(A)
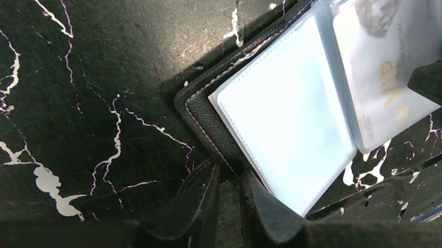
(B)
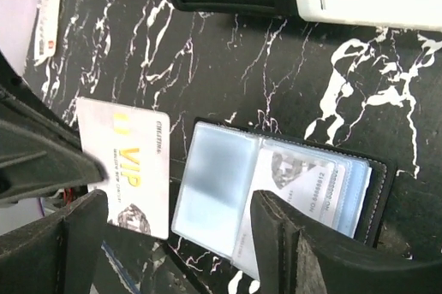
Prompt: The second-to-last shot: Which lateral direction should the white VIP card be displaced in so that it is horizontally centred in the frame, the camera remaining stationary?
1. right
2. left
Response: 2. left

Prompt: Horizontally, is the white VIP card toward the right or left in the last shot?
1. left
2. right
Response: 1. left

